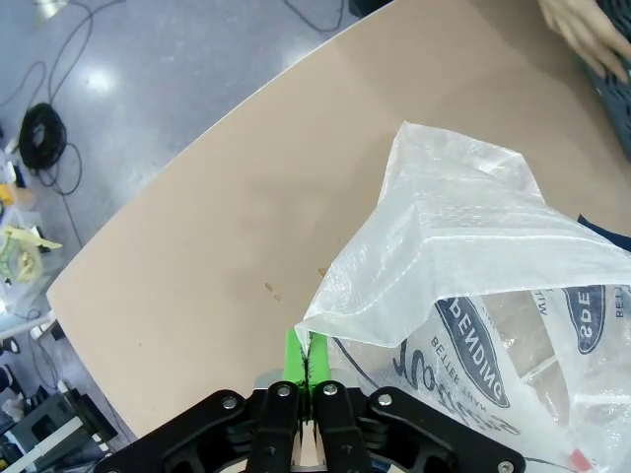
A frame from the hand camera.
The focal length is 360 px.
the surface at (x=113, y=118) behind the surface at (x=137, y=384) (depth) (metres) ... 0.91
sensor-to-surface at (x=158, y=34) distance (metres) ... 1.23
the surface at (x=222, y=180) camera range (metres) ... 0.35
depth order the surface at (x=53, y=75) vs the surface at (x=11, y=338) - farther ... surface at (x=11, y=338)
